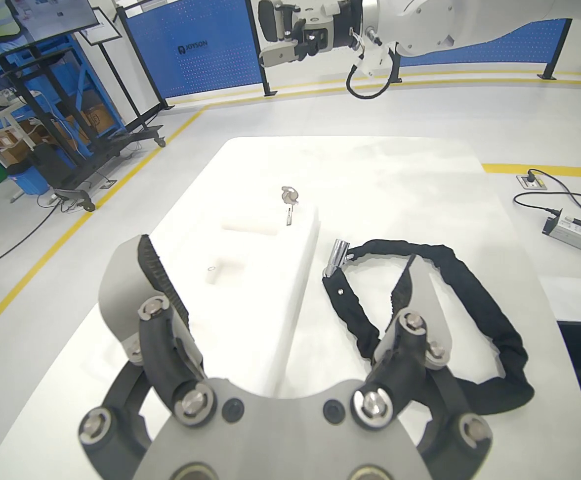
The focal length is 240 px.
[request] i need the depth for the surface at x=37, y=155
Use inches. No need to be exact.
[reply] 59 in
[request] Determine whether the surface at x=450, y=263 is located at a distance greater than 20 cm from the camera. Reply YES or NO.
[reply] YES
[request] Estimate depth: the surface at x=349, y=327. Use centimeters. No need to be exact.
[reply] 27 cm
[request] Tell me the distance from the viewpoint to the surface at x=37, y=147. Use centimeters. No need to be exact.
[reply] 151 cm
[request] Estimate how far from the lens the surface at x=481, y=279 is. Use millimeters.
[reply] 303 mm
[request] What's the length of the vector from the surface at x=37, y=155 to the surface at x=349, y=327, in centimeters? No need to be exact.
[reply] 234 cm
